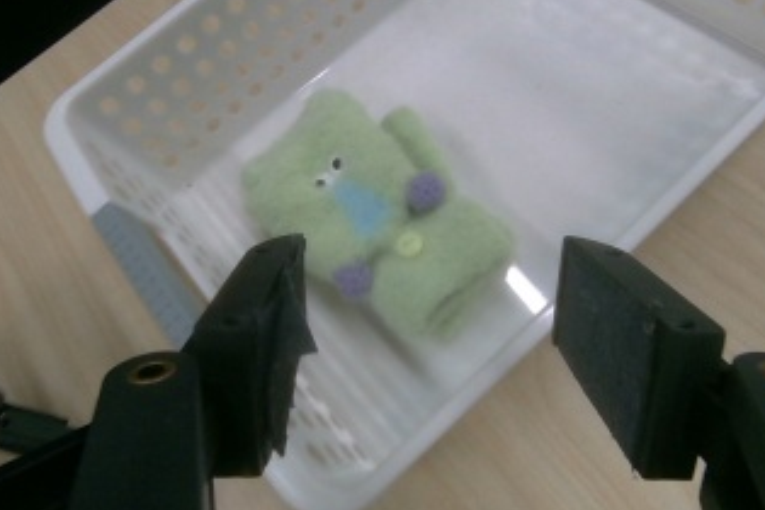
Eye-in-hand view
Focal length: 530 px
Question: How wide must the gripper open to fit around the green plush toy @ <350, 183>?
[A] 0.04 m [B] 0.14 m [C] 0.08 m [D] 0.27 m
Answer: C

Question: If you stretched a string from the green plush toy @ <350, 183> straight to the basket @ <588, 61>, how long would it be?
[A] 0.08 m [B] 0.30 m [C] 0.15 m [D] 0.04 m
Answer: C

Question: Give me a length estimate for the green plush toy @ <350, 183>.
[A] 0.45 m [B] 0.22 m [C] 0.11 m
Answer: C

